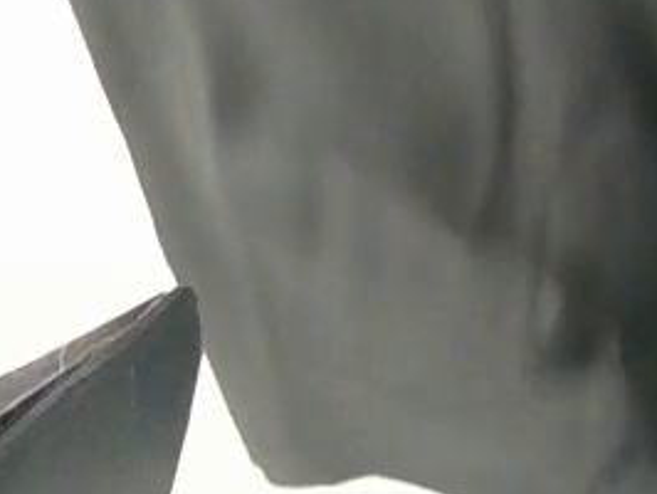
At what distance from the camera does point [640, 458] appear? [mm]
The depth is 172 mm.
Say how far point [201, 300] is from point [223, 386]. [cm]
Estimated: 2.8 cm.
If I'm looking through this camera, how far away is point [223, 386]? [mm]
Its depth is about 256 mm.
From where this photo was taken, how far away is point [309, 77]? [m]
Point [309, 77] sits about 0.181 m away.
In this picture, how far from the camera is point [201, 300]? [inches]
Roughly 9.4 in.
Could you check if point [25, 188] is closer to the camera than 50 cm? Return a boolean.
True
